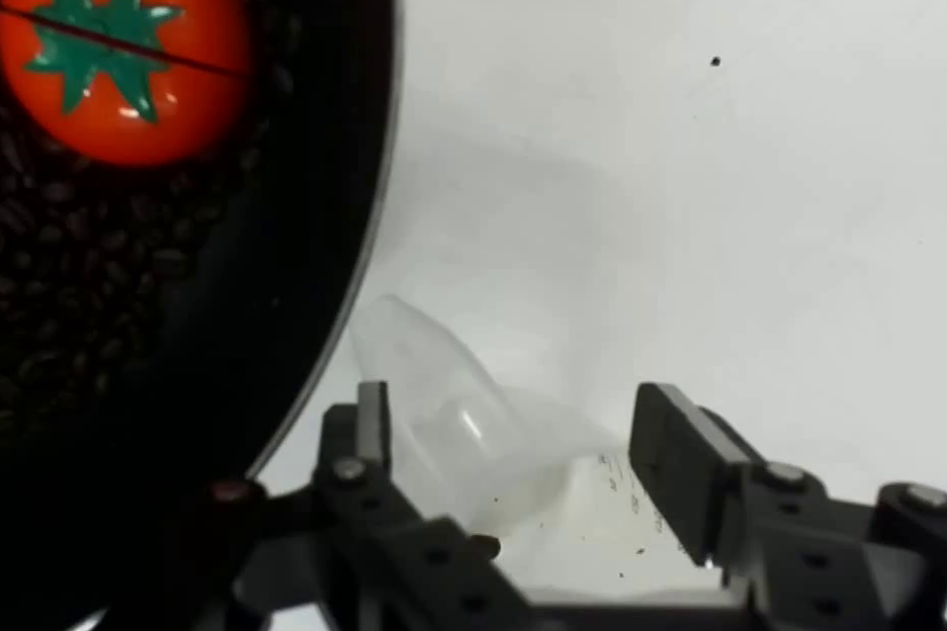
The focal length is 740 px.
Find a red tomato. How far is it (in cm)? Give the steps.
Pixel: (131, 139)
Opposite edges: (4, 72), (253, 72)
Span in the image = 253 − 4 = 249 px
Actual span ≈ 5.8 cm
Distance = focal length × actual span / span in the image = 740 × 5.8 / 249 = 17.2 cm
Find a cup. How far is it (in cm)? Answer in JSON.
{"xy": [587, 524], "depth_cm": 28.2}
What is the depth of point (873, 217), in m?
0.26
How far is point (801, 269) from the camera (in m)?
0.27
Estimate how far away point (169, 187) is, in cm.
21.4
